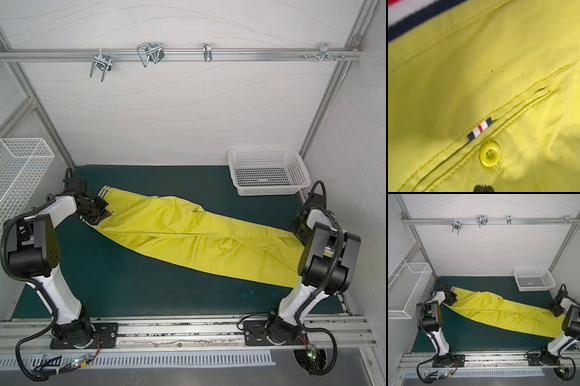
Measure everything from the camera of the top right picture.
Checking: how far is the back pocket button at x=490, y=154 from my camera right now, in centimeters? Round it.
Roughly 11 cm

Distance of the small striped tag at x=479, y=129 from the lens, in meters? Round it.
Roughly 0.10 m

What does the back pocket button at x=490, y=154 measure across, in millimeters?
Roughly 14 mm

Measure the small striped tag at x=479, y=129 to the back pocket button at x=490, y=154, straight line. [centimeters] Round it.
Roughly 2 cm

